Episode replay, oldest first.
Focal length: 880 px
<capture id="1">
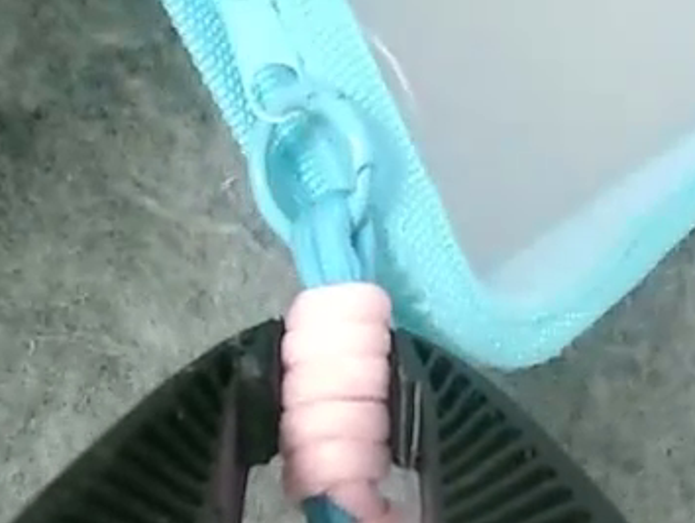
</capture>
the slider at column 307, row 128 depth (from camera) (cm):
15.6
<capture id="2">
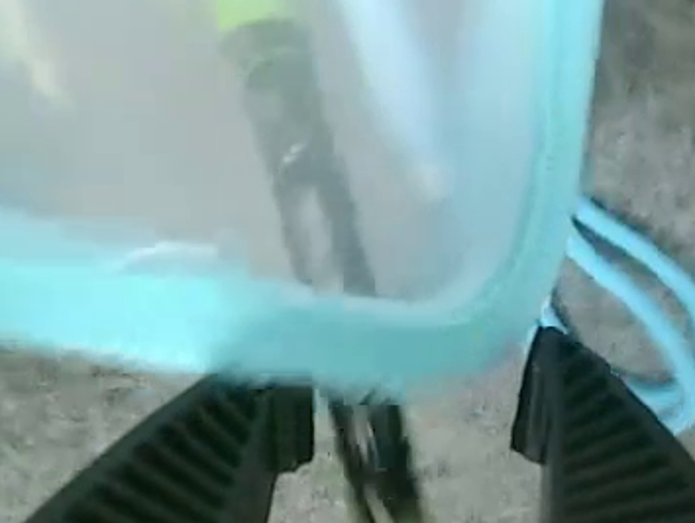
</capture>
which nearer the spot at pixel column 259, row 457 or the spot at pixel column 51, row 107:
spot at pixel column 259, row 457
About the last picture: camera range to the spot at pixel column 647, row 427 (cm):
10.7
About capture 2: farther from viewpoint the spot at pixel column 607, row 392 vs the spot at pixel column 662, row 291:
spot at pixel column 662, row 291
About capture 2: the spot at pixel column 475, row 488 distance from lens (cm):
25.3
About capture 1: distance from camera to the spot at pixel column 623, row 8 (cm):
22.6
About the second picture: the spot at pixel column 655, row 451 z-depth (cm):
10.3
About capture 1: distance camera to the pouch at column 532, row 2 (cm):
21.7
